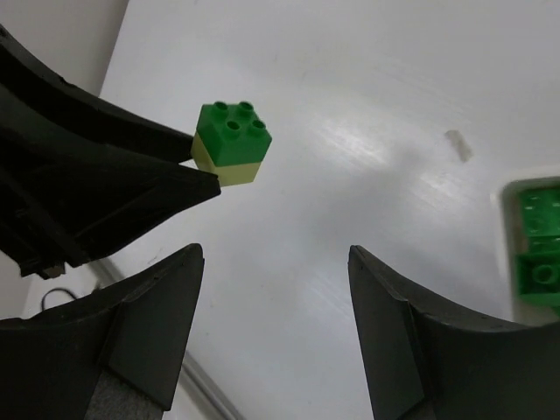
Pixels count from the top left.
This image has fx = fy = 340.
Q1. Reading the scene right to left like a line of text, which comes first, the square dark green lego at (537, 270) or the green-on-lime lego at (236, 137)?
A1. The square dark green lego.

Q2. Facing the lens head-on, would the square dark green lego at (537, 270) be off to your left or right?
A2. Left.

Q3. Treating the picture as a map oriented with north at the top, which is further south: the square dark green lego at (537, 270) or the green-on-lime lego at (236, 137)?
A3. The square dark green lego.

